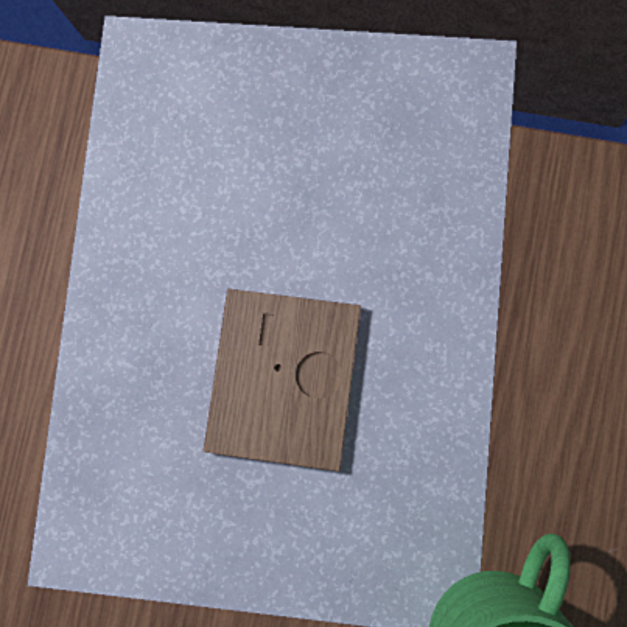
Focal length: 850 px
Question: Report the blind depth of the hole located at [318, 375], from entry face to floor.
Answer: roughly 0.5 centimeters

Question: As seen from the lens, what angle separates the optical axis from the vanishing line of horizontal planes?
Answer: roughly 83 deg

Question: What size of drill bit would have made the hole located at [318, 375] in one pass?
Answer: roughly 3.0 centimeters

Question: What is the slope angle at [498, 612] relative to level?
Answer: roughly 89 deg

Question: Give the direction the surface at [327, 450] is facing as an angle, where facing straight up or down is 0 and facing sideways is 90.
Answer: roughly 0 deg

